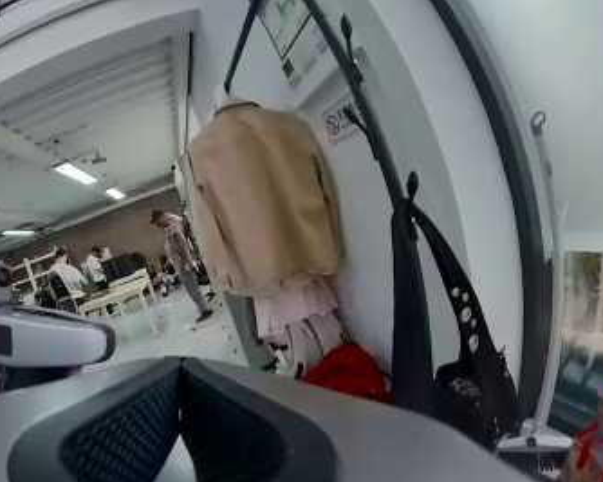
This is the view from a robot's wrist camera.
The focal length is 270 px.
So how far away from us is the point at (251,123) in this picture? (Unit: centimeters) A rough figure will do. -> Around 102 cm.
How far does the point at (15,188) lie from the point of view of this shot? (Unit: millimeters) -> I'd say 2684 mm.
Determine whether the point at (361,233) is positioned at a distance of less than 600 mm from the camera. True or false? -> False
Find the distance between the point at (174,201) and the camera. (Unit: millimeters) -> 5173 mm, roughly.
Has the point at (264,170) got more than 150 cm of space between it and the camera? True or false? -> False
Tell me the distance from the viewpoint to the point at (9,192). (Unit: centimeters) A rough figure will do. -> It's 267 cm away.
